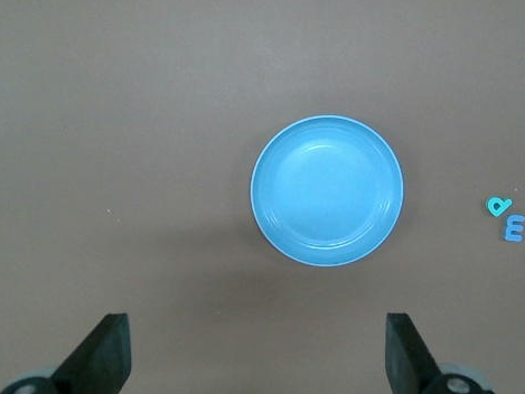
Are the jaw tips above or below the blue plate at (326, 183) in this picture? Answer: below
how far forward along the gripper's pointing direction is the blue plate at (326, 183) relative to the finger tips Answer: 0.416 metres
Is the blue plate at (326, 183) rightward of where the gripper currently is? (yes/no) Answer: yes
